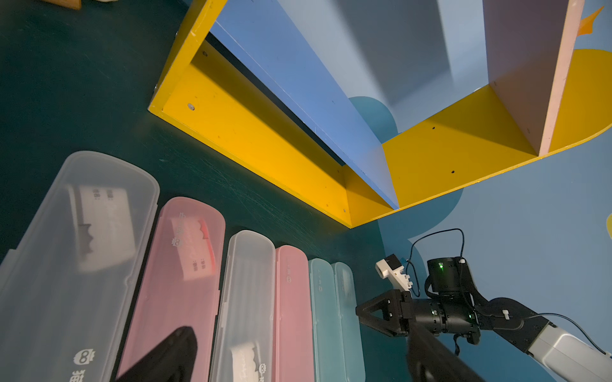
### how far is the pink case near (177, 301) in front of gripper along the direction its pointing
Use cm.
9 centimetres

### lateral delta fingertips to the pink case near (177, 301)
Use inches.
Left 5 inches

